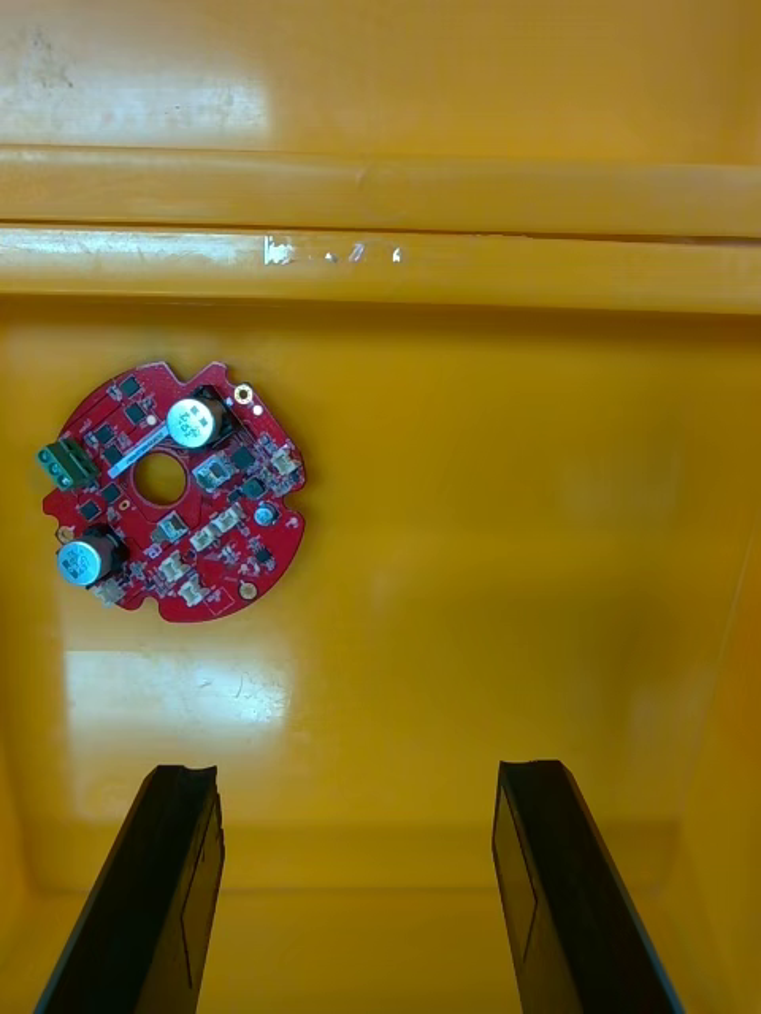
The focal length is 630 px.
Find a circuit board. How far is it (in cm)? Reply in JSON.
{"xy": [170, 493], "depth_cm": 21.8}
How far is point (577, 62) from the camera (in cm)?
18.5
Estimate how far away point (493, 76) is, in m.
0.19
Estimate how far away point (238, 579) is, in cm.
22.0
